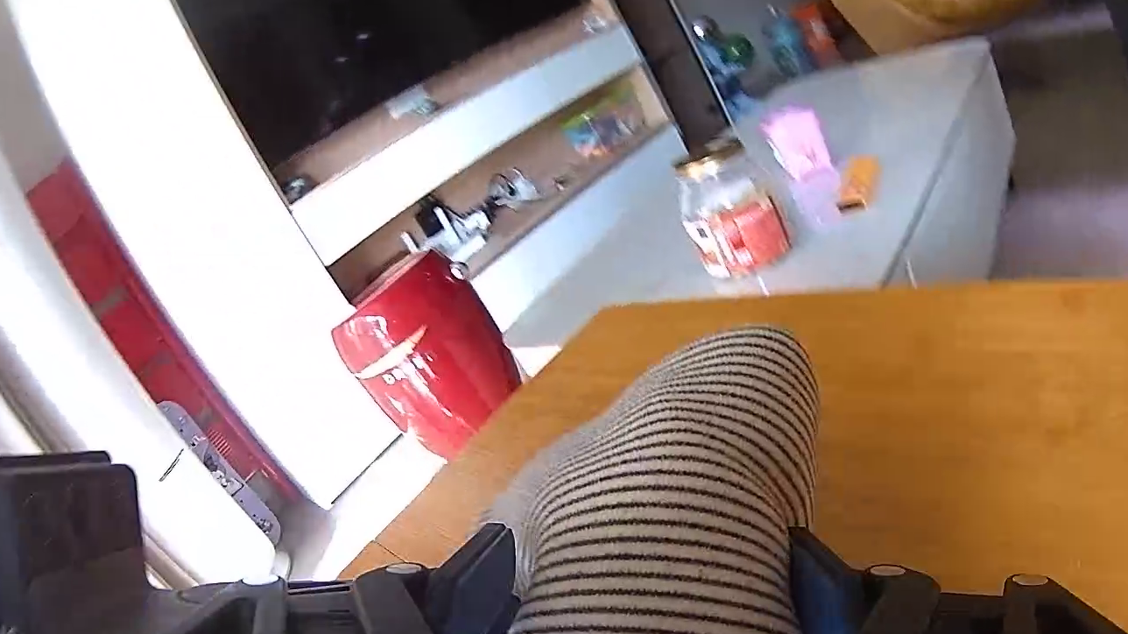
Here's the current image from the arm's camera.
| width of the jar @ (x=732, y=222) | 0.102 m |
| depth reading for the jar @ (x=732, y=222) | 0.701 m |
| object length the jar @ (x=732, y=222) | 0.149 m |
